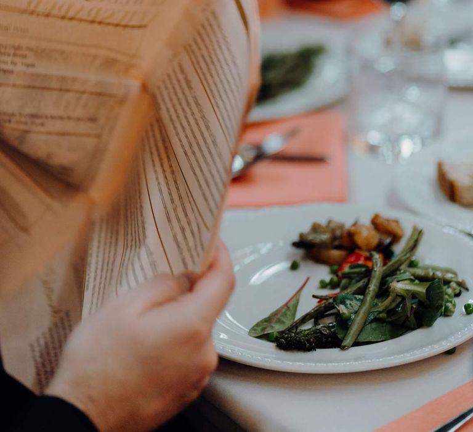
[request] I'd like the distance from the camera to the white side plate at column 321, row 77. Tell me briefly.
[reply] Around 95.8 cm.
